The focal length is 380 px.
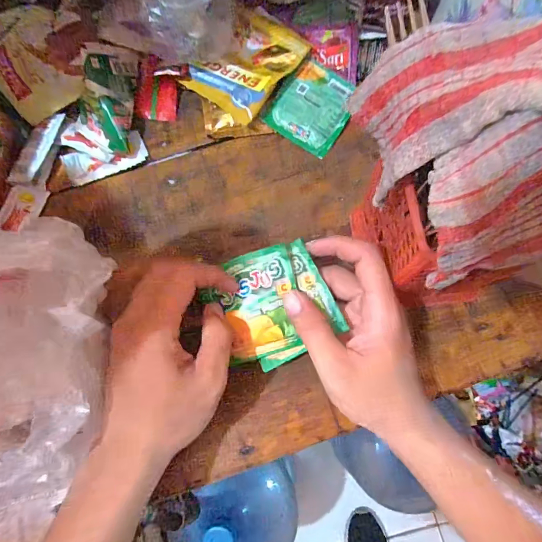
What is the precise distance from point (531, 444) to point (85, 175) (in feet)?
3.95

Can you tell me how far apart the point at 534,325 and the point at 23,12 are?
1.728ft

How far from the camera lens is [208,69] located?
364 millimetres

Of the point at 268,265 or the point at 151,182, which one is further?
the point at 151,182

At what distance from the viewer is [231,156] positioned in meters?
0.37

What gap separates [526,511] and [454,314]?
0.467ft

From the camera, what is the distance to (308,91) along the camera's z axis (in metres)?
0.37

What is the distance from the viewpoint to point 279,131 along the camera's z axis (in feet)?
1.22

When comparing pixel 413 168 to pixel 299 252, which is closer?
pixel 413 168

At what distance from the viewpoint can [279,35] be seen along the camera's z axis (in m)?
0.37

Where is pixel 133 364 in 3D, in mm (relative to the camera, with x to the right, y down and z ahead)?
(-87, 59, 240)

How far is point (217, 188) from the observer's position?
364 mm

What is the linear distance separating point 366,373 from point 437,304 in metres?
0.12

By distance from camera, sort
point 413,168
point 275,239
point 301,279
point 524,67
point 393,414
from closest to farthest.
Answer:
point 524,67
point 413,168
point 393,414
point 301,279
point 275,239

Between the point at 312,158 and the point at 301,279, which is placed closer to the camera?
the point at 301,279

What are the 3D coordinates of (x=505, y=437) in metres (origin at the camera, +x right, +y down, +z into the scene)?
(0.626, 0.446, 1.007)

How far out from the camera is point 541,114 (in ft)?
0.44

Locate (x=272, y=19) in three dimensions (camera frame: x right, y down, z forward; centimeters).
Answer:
(0.1, -24.4, 37.2)

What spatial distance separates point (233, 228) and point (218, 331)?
0.388 ft

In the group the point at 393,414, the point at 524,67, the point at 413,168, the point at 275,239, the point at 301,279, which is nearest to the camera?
the point at 524,67

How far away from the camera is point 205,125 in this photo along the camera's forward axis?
0.38 metres

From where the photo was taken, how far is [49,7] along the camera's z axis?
35.9cm

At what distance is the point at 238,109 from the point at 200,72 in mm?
53
